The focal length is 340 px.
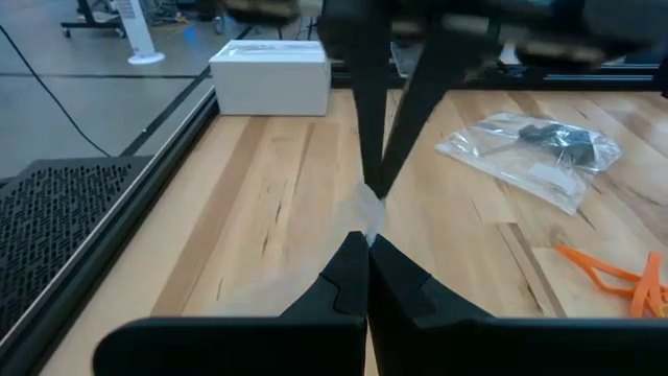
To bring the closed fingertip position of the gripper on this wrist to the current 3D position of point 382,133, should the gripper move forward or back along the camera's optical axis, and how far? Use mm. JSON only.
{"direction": "forward", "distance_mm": 33}

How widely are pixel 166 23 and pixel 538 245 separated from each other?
14.142 feet

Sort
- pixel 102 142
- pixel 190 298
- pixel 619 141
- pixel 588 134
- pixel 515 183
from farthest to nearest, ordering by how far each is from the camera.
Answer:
1. pixel 102 142
2. pixel 619 141
3. pixel 588 134
4. pixel 515 183
5. pixel 190 298

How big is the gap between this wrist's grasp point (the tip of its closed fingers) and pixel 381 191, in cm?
4.8

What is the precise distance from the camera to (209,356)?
0.04m

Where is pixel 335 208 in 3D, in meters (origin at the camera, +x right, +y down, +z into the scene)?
(-0.001, 0.017, 0.340)

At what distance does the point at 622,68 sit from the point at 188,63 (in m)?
3.13

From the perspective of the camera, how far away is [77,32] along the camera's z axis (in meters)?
3.73

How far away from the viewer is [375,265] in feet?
0.27

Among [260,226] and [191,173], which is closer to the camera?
[260,226]

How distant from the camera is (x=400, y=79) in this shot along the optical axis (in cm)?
54.7

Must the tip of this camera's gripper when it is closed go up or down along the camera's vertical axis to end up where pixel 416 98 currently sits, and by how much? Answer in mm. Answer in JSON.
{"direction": "up", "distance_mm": 57}

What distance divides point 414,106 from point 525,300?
0.653 feet

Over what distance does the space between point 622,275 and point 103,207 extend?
0.69 m

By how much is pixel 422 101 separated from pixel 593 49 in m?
0.07

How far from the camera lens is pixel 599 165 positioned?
37.1 centimetres

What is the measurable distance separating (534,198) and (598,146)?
124 millimetres

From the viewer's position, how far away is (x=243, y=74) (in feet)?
1.51

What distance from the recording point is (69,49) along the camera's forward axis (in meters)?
3.33

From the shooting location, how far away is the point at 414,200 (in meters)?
0.35

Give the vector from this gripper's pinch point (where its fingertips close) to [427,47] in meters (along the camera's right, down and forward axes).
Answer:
(0.025, -0.075, 0.022)

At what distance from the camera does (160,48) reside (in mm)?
3315

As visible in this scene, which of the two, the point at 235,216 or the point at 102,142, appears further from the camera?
the point at 102,142

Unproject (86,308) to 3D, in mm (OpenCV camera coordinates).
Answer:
(-189, 89, 253)

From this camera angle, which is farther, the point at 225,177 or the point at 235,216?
the point at 225,177

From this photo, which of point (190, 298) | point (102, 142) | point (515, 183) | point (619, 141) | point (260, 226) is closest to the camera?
point (190, 298)

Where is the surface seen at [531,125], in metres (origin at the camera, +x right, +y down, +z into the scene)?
(0.258, -0.087, 0.446)
